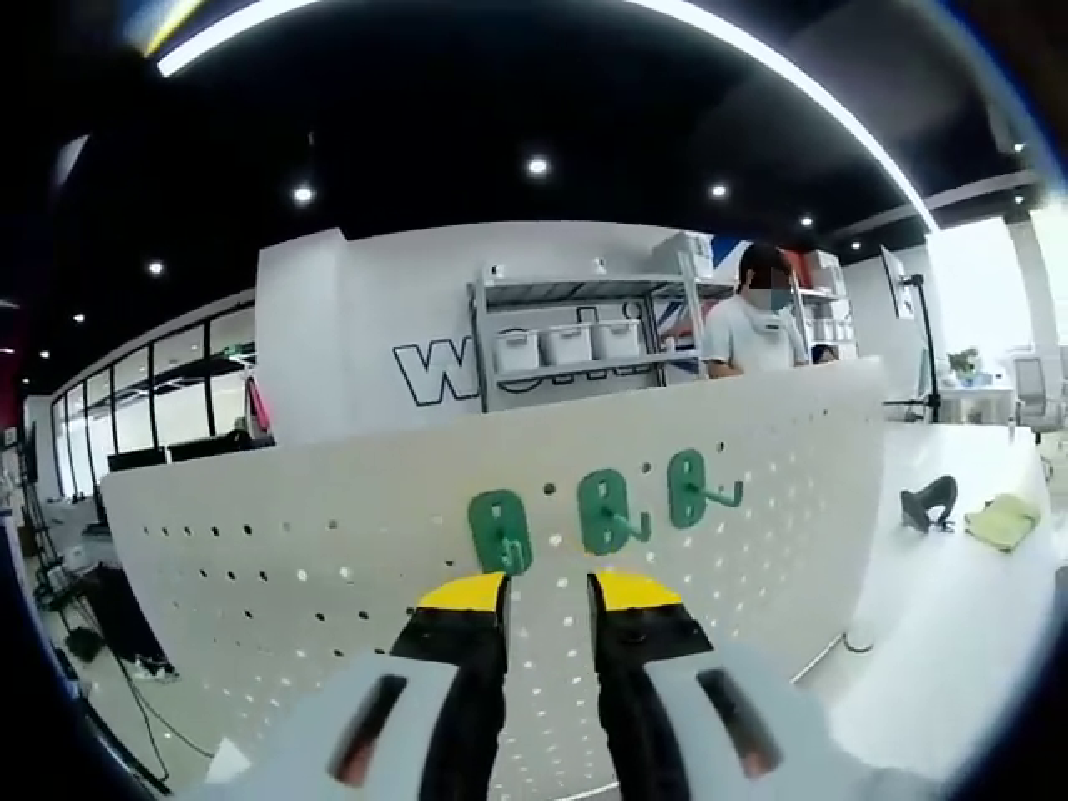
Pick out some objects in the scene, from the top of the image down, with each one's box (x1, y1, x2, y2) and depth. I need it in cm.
- gray metal shelf: [486, 274, 733, 310], 215.4 cm
- white storage bin: [592, 319, 641, 360], 214.3 cm
- white storage bin: [541, 324, 592, 365], 211.4 cm
- white storage bin: [494, 330, 541, 374], 207.1 cm

